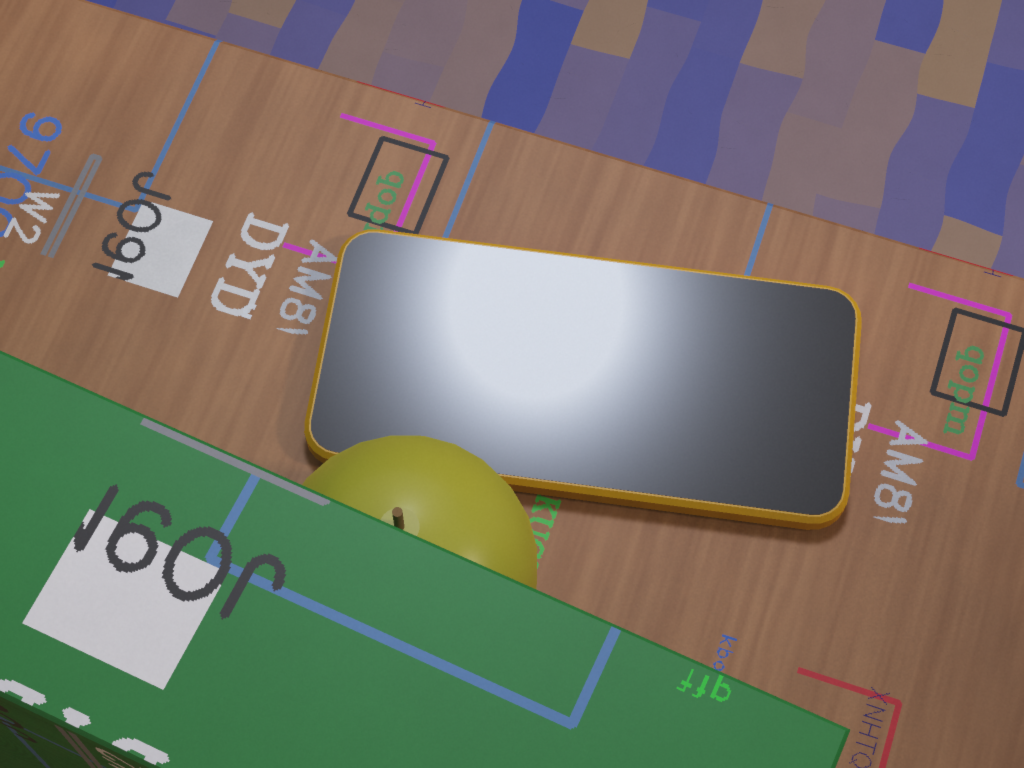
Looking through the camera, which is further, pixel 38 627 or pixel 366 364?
pixel 366 364

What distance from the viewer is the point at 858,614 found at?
1.712ft

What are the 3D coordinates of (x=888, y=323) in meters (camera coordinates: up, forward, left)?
(0.018, 0.558, -0.110)

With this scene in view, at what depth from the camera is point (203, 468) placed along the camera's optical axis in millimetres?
348

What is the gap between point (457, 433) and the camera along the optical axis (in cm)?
53.4

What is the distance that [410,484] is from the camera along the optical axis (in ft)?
1.544

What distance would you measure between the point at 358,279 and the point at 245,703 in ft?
0.785

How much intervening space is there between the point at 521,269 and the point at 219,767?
0.255 meters

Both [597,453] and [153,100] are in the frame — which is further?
[153,100]

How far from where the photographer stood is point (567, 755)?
32.6cm

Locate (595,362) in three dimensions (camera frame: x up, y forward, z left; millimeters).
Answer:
(6, 543, -24)

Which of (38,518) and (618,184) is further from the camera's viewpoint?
(618,184)

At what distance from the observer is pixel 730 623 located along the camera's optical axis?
0.521 meters

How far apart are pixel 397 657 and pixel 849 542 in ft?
0.746

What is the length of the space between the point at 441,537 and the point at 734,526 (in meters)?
0.104

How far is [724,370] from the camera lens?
0.542 metres

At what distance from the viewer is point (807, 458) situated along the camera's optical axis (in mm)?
532
